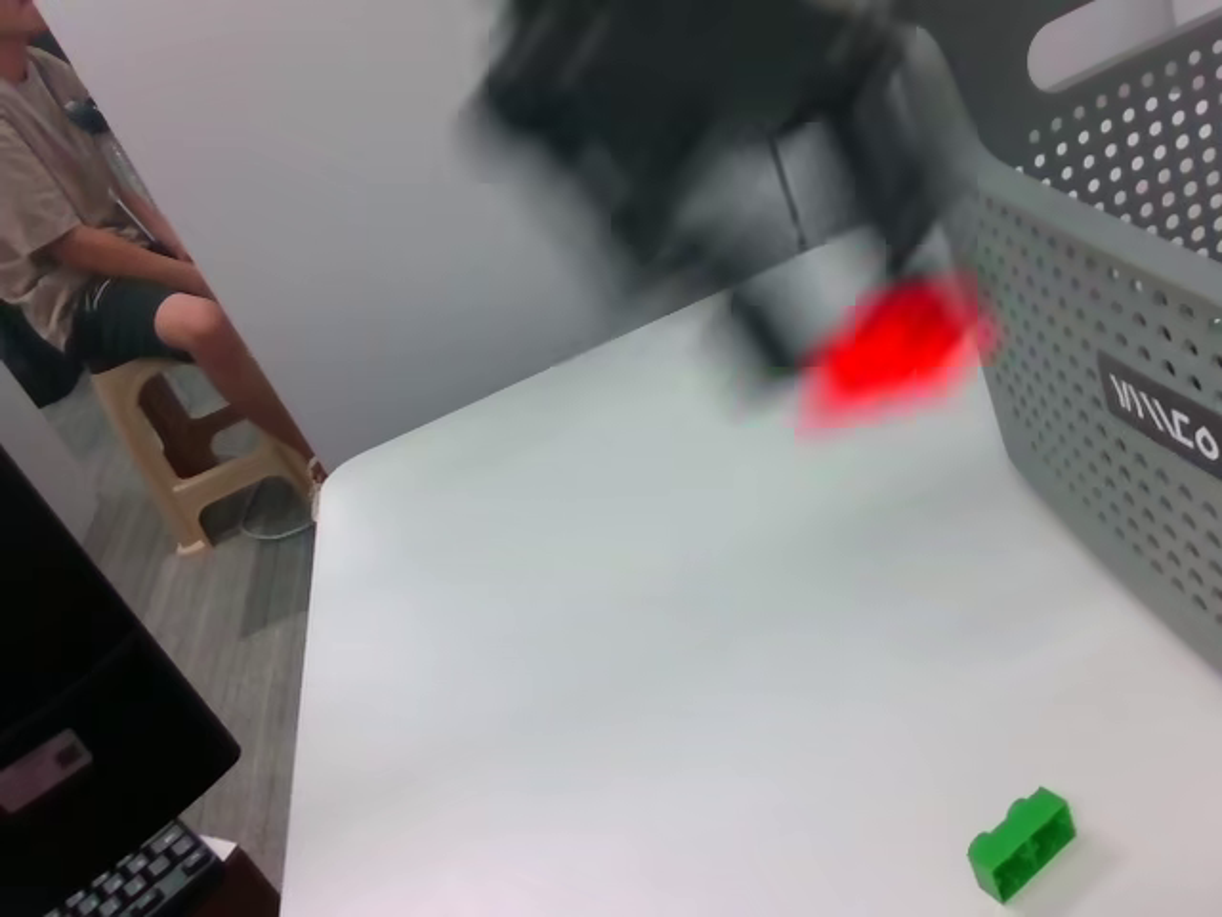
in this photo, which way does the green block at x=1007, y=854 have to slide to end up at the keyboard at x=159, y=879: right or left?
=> left
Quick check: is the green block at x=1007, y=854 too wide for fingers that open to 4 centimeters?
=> no
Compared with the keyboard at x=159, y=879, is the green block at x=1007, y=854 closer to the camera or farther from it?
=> closer
